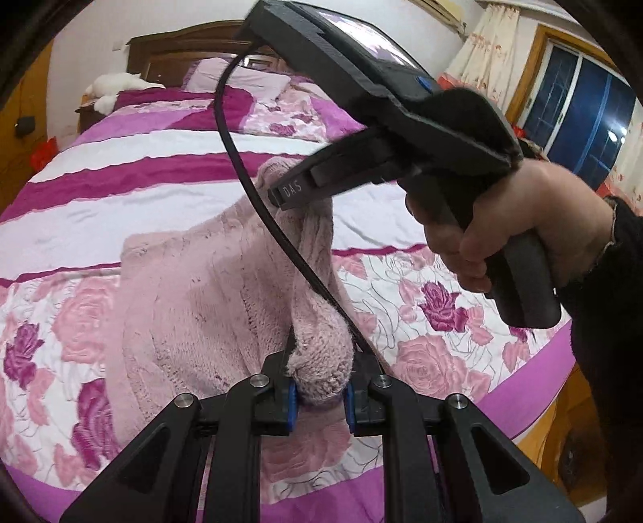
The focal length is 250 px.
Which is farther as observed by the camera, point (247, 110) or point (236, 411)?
point (247, 110)

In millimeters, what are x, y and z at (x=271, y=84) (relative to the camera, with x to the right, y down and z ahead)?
(-320, -1195, 1233)

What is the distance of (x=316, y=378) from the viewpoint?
8.9 centimetres

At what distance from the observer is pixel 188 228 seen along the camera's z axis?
0.990ft

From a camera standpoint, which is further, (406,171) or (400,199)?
(400,199)

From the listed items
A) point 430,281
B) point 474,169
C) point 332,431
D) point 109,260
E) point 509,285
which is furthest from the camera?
point 430,281

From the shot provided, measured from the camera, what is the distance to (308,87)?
1329 millimetres

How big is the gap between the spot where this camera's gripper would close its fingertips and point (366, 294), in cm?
18.6

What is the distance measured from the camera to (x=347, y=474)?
0.517ft

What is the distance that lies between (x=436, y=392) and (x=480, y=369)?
8.9cm

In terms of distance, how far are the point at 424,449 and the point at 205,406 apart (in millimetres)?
74

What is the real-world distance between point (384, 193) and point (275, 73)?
148.8 centimetres

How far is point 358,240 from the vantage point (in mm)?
384

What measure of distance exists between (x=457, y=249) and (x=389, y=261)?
254mm

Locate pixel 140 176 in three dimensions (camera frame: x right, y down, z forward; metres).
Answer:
(-0.366, -0.191, 0.374)

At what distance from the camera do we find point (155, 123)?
0.658m

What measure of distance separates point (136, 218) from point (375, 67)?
37.5cm

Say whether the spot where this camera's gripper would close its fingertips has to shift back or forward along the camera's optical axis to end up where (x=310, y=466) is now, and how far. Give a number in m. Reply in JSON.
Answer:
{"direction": "forward", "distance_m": 0.026}

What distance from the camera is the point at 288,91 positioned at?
109.6cm

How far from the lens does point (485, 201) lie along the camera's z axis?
3.34 inches

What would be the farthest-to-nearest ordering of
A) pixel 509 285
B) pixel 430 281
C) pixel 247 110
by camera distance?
pixel 247 110 > pixel 430 281 > pixel 509 285

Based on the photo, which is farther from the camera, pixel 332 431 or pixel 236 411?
pixel 332 431

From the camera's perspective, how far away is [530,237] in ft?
0.273

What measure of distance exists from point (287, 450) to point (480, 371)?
260mm

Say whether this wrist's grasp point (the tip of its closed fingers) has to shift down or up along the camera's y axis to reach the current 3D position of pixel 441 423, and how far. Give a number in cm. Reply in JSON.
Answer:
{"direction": "down", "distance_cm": 1.9}

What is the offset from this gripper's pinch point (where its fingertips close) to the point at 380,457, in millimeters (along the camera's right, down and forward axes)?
(54, 135, 42)

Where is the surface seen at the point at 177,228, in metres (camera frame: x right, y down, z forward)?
(-0.199, -0.059, 0.297)
